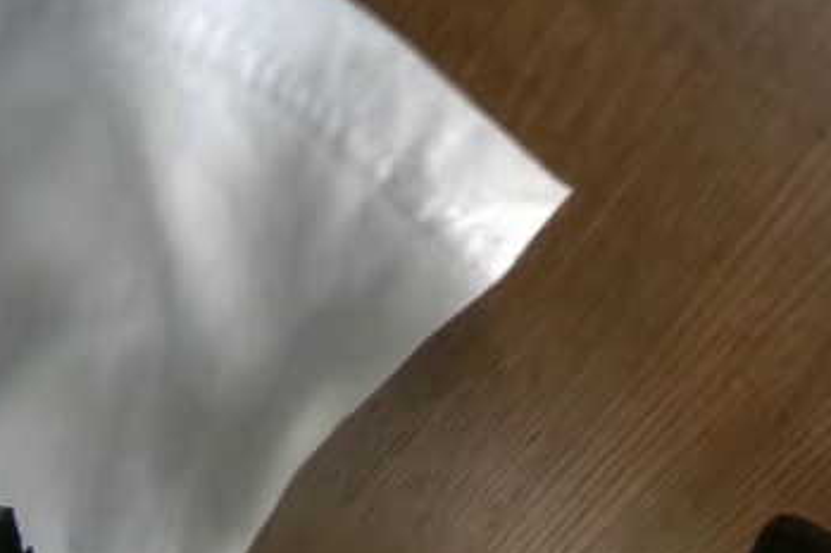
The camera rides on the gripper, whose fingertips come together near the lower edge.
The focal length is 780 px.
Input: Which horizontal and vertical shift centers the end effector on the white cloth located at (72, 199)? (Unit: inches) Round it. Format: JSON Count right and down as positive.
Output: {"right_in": -2, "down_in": -1}
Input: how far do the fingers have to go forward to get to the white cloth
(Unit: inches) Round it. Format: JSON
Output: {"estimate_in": 2}
